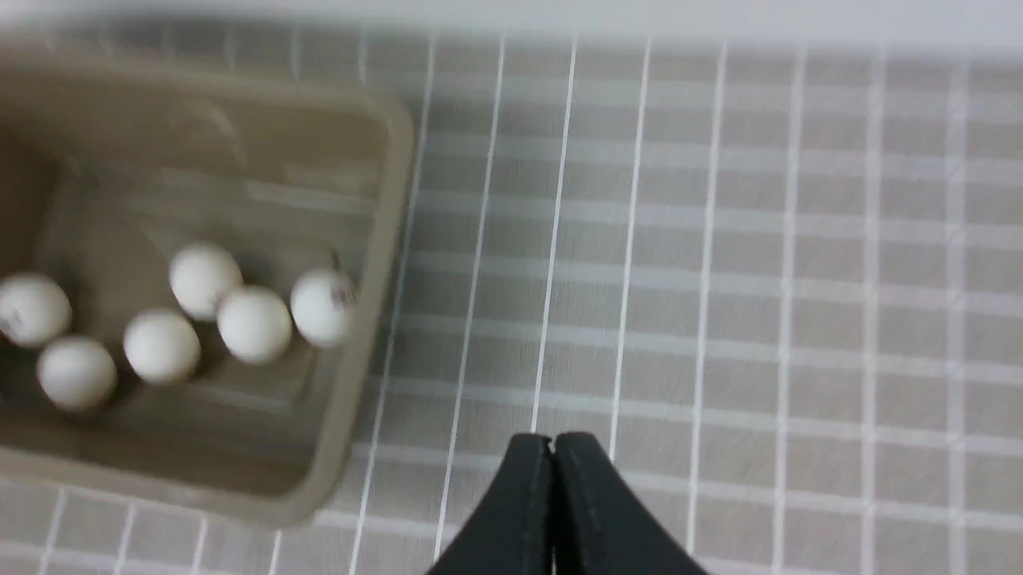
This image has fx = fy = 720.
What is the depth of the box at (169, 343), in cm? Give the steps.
True span: about 22.8 cm
Endpoints: (146, 499), (211, 67)
Span in pixels = sqrt((211 - 146)^2 + (499 - 67)^2) = 437 px
Distance from the camera = focal length * true span / span in pixels = 720 * 22.8 / 437 = 37.6 cm
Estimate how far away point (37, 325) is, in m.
0.451
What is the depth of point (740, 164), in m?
0.477
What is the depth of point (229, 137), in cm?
43.9
